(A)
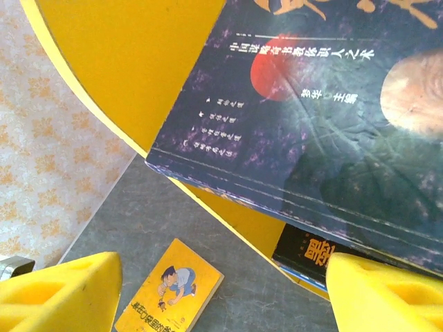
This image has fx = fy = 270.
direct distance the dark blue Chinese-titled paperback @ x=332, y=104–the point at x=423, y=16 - 5cm.
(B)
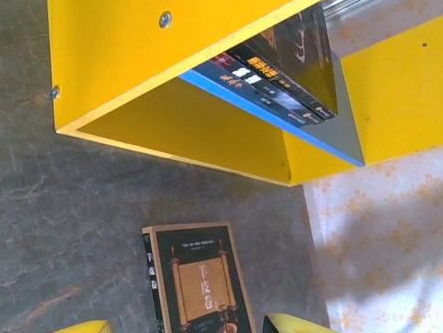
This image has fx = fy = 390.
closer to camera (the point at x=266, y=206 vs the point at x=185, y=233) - The point at x=185, y=233.
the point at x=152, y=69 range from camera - 28cm.
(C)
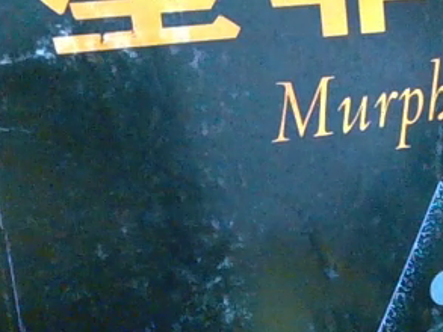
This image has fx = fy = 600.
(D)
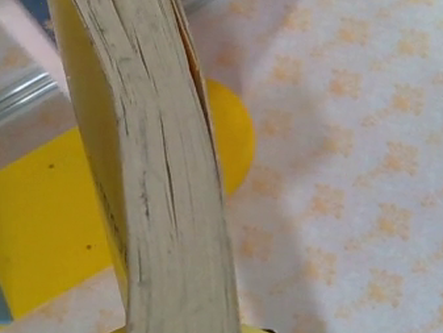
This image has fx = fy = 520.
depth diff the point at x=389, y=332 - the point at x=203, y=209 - 64cm.
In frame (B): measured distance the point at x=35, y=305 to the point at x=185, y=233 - 19cm.
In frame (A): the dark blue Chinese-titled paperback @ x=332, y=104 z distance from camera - 10cm.
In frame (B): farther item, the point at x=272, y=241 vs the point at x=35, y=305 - The point at x=272, y=241.
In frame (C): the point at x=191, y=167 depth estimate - 8cm.
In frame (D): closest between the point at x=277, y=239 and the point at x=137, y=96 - The point at x=137, y=96.
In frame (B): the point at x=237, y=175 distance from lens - 60cm.
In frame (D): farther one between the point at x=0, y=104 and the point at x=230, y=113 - The point at x=0, y=104.
